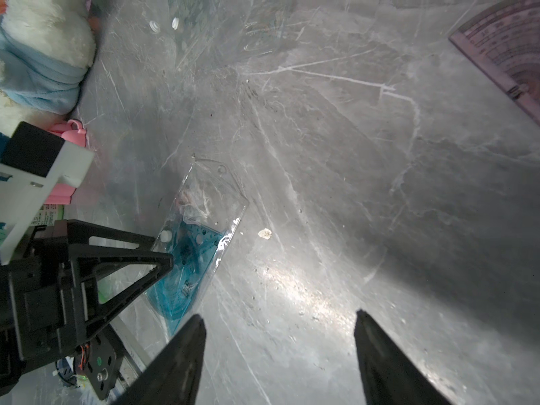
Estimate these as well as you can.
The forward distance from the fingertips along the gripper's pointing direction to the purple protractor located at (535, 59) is 8.0 cm.
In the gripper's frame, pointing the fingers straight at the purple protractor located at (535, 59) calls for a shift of 14.1 cm to the right and 9.6 cm up.
